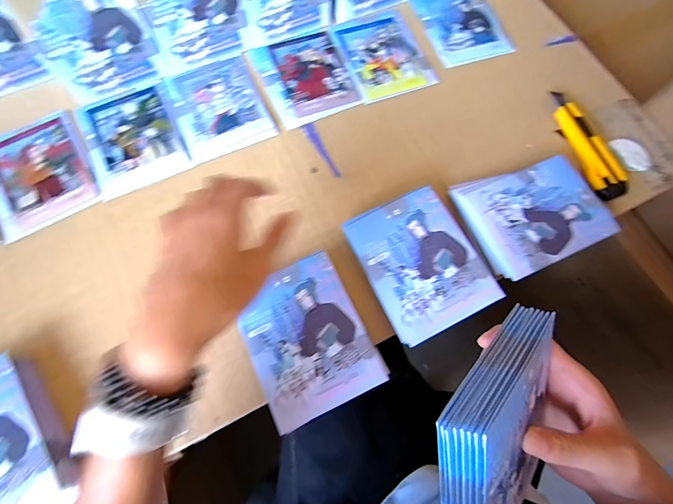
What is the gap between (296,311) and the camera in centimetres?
34.9

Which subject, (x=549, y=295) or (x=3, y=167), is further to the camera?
(x=549, y=295)

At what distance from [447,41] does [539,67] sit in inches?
5.18

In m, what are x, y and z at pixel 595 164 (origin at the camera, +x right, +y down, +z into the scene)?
(0.313, -0.106, 0.421)

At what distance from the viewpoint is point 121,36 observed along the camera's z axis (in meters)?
0.392

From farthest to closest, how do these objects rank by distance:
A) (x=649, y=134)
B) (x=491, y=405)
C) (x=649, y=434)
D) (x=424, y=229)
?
(x=649, y=434), (x=649, y=134), (x=424, y=229), (x=491, y=405)

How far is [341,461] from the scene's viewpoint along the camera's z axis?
421 mm

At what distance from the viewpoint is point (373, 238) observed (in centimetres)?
37.7

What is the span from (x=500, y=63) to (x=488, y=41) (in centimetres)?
3.5

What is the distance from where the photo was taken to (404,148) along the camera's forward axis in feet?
1.447

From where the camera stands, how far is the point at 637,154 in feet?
1.406

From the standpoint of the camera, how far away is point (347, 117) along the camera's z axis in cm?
44.7

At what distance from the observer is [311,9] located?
18.22 inches

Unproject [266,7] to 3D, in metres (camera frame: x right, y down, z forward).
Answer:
(-0.088, -0.306, 0.436)

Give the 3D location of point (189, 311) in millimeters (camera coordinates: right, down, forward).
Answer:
(-87, 35, 206)

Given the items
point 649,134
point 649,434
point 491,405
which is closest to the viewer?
point 491,405

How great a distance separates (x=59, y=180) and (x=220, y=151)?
0.614 ft

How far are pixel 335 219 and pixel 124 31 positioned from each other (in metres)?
0.316

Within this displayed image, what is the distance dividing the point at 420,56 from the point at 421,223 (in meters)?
0.258

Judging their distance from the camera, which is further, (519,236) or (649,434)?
(649,434)

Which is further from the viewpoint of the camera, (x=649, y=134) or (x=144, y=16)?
(x=649, y=134)

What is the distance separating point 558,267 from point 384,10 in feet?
1.774

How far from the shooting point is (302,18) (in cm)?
46.7
